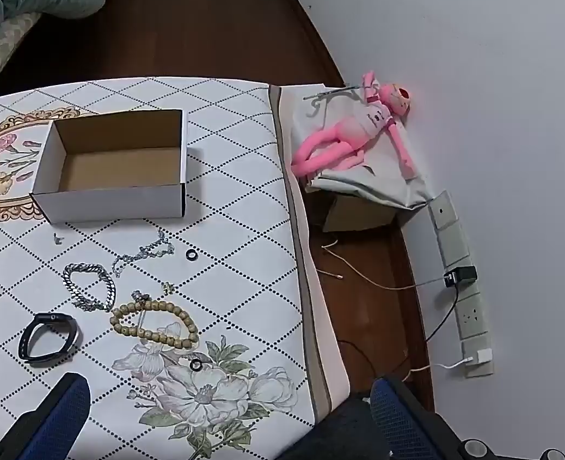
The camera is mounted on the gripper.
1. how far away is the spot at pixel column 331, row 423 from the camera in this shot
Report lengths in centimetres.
33.1 centimetres
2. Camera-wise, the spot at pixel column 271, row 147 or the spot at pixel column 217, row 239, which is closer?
the spot at pixel column 217, row 239
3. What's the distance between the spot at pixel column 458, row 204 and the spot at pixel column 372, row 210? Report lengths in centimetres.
22.7 centimetres
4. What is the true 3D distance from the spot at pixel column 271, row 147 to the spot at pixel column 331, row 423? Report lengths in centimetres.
37.2 centimetres
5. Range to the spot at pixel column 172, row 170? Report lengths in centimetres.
41.7 centimetres
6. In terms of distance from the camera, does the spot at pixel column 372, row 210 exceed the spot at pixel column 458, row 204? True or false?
true
